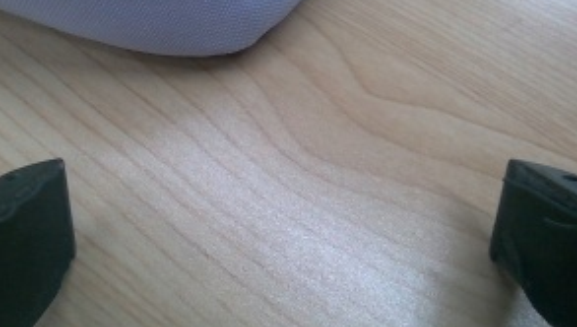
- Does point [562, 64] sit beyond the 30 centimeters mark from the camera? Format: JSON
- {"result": false}
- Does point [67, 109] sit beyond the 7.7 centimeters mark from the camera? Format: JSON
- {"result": true}
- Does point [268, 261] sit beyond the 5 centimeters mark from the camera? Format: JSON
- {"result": true}
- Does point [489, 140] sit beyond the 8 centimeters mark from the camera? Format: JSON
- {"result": true}
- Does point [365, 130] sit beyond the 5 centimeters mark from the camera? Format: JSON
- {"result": true}
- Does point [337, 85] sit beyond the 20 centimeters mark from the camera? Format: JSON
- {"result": false}
